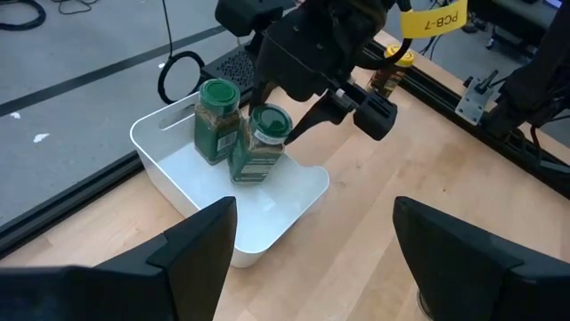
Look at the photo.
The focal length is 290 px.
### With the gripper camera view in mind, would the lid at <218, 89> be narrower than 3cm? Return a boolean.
false

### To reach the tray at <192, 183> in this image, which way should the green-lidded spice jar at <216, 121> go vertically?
down

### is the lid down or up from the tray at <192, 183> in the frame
up

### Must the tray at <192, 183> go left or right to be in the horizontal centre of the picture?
right

